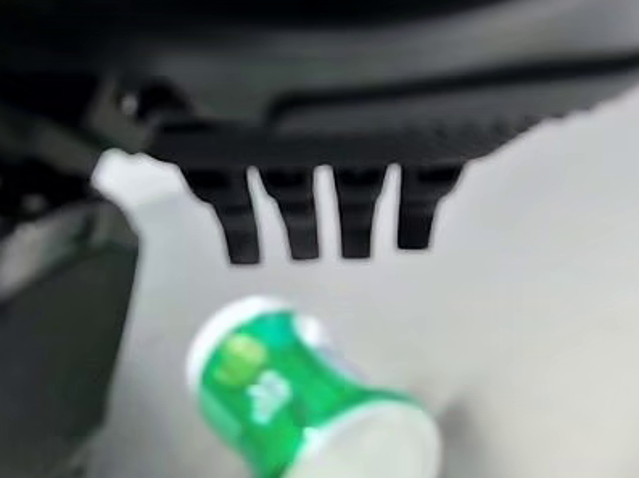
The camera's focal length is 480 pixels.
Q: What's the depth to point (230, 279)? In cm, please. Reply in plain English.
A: Along the camera's viewing axis, point (230, 279) is 36 cm out.
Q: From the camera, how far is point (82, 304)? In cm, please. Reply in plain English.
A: The distance between the lens and point (82, 304) is 7 cm.
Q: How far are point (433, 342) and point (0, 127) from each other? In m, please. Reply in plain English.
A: The estimated distance from point (0, 127) to point (433, 342) is 0.17 m.
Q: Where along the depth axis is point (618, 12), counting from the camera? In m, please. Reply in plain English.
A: Looking through the camera, point (618, 12) is about 0.04 m away.
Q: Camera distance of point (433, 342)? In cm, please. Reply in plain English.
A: Seen from the camera, point (433, 342) lies at a depth of 20 cm.
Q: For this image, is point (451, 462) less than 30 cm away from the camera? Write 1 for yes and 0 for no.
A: 1
